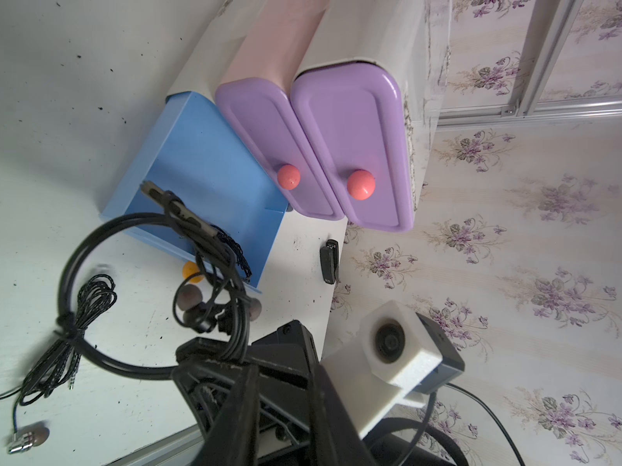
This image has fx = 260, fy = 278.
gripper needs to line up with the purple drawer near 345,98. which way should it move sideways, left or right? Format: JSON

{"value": "right"}

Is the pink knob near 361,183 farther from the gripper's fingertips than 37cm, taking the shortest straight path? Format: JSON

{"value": false}

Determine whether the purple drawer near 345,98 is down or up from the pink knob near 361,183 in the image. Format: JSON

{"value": "up"}

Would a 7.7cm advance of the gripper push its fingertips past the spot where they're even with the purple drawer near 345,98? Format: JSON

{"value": false}

